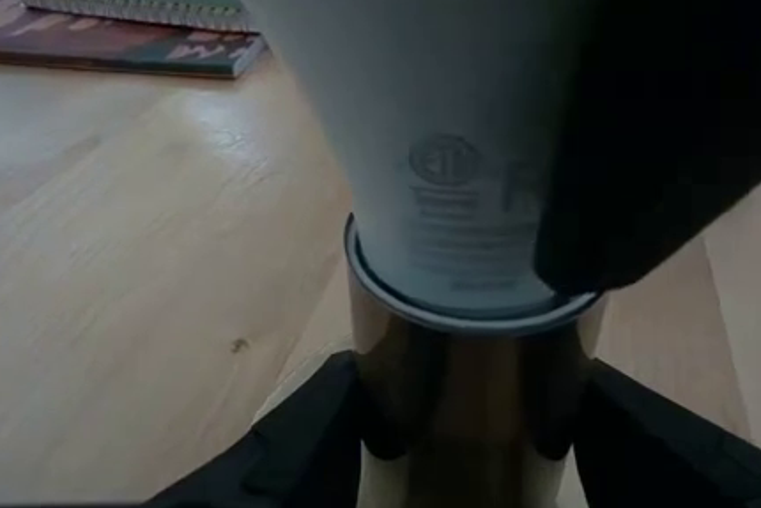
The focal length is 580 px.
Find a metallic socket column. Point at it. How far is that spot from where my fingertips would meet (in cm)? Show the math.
Where the fingertips would meet: pixel (466, 380), depth ≈ 11.0 cm
Metallic socket column: pixel (473, 383), depth ≈ 7.5 cm
Forward = object depth - fingertip depth = 7.5 - 11.0 = -3.5 cm
Right of the fingertips ≈ -0.2 cm
Down from the fingertips ≈ -0.6 cm
Total distance = √(forward² + right² + down²) = √((-3.5)² + (-0.2)² + (-0.6)²) = 3.6 cm
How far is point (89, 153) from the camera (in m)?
0.250
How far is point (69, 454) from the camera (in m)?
0.143
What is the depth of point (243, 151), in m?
0.257
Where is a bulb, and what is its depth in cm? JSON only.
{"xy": [427, 45], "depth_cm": 4.7}
